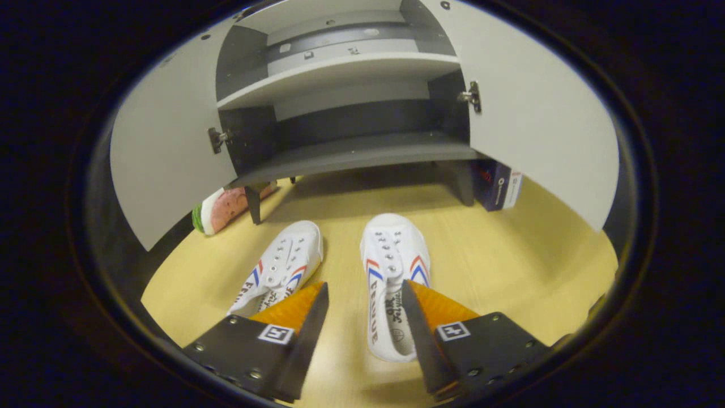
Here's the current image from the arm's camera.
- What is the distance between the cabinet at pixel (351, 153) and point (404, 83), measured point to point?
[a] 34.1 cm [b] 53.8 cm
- a
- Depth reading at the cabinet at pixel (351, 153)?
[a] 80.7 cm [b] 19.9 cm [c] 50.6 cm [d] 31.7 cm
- d
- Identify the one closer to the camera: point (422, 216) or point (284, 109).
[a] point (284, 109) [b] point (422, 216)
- b
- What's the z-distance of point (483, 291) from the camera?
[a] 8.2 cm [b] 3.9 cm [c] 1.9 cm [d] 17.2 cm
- d
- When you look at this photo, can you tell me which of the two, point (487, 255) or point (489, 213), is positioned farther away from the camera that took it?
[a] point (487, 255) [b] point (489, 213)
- b
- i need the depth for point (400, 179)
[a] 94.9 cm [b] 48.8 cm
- b
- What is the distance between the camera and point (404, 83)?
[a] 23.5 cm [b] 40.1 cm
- b
